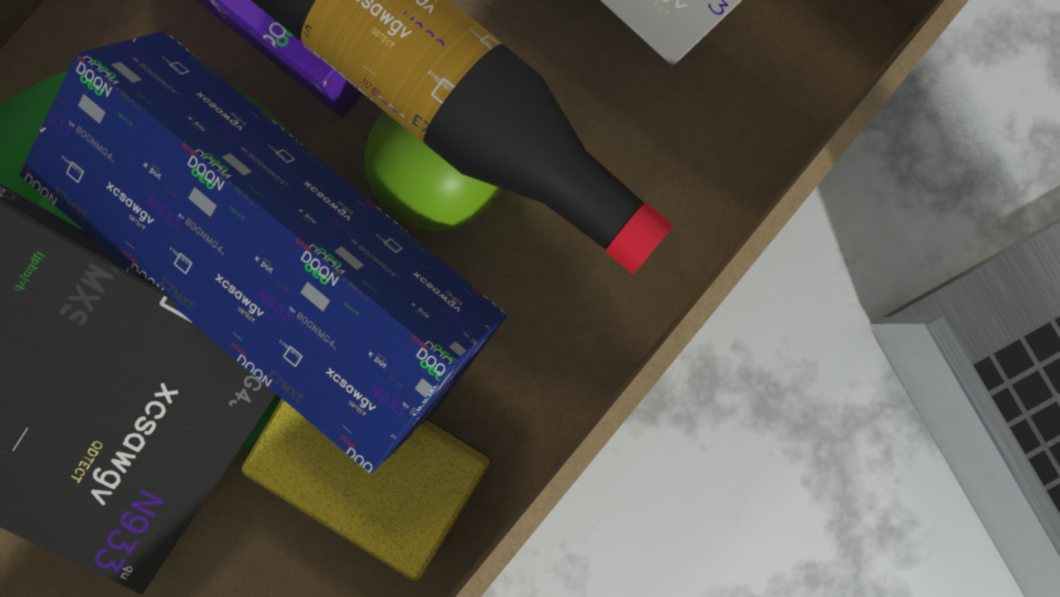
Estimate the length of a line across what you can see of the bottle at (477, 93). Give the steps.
Physical span ≈ 5.8 cm
Endpoints: (432, 149), (512, 52)
Span in pixels = √((512 - 432)² + (149 - 52)²) = 126 px
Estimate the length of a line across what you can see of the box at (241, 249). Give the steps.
Physical span ≈ 10.0 cm
Endpoints: (186, 316), (317, 158)
Span in pixels = √((317 - 186)² + (316 - 158)²) = 205 px
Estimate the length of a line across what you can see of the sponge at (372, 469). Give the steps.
Physical span ≈ 10.7 cm
Endpoints: (275, 410), (456, 521)
Span in pixels = √((456 - 275)² + (521 - 410)²) = 212 px
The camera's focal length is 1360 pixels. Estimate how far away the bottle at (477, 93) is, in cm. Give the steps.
Distance = focal length × physical span / span in pixels = 1360 × 5.8 / 126 = 62.6 cm
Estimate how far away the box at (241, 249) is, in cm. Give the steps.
Distance = focal length × physical span / span in pixels = 1360 × 10.0 / 205 = 66.3 cm
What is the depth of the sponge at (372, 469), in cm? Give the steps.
Distance = focal length × physical span / span in pixels = 1360 × 10.7 / 212 = 68.6 cm
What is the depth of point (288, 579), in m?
0.722
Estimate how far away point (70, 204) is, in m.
0.657
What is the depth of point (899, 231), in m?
0.744
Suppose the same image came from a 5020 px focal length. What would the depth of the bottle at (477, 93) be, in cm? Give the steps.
Distance = focal length × physical span / span in pixels = 5020 × 5.8 / 126 = 231.1 cm
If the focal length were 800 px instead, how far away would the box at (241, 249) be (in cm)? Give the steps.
Distance = focal length × physical span / span in pixels = 800 × 10.0 / 205 = 39.0 cm
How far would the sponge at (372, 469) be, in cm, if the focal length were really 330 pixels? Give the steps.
Distance = focal length × physical span / span in pixels = 330 × 10.7 / 212 = 16.7 cm
